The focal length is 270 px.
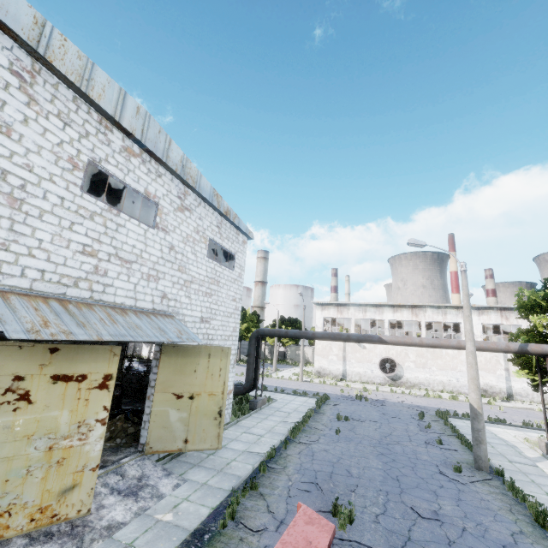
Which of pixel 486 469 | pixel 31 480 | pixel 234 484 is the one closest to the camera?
pixel 31 480

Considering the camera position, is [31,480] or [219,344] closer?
[31,480]

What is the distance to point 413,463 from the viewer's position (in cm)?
1159

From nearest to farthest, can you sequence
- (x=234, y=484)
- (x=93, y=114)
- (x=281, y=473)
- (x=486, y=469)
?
(x=93, y=114), (x=234, y=484), (x=281, y=473), (x=486, y=469)

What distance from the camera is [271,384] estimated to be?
1126 inches

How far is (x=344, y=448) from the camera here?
41.8 feet

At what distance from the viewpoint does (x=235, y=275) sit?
16328 millimetres

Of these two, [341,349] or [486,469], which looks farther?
[341,349]

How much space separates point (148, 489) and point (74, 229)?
25.9ft

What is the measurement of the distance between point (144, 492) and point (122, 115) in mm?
11526

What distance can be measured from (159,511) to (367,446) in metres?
9.72

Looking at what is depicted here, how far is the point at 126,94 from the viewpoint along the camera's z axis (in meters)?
8.90

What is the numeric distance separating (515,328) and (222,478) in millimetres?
54194

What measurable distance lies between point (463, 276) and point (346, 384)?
21.4 m

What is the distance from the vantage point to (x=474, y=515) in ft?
27.0

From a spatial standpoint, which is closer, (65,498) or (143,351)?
(65,498)

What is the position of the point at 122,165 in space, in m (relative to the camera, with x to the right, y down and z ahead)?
(-5.01, -3.59, 9.09)

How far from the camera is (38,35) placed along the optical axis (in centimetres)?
657

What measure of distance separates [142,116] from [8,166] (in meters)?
4.70

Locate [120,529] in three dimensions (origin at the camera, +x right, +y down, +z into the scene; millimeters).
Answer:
(-3712, 6173, 6617)

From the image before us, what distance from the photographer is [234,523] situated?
280 inches

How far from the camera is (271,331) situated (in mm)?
19016

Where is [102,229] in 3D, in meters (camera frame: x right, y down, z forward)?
(-5.24, -1.35, 8.37)
